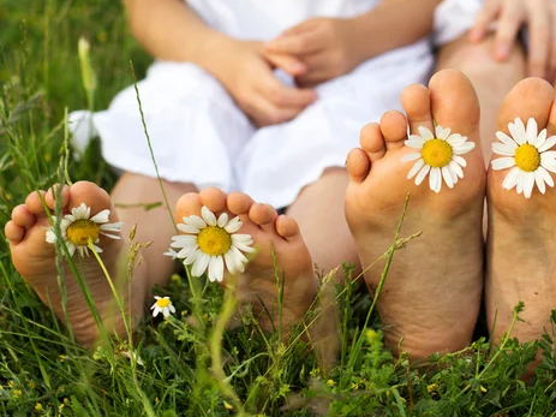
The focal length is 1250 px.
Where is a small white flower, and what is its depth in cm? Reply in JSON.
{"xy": [213, 244], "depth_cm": 71.5}
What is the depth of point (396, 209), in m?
0.738
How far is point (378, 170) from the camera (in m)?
0.734
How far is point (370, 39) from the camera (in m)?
0.993
